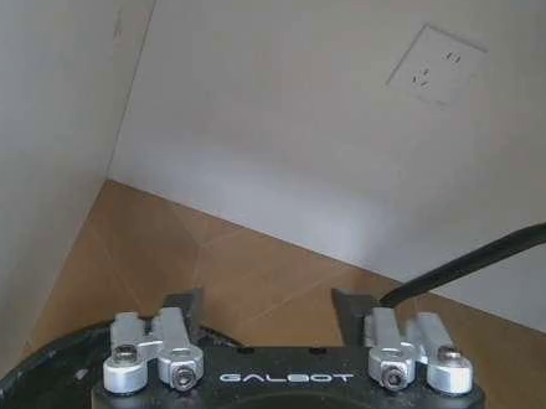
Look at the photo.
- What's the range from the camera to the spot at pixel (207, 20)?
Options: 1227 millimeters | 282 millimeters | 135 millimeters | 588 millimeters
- 588 millimeters
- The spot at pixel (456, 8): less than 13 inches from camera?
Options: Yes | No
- No
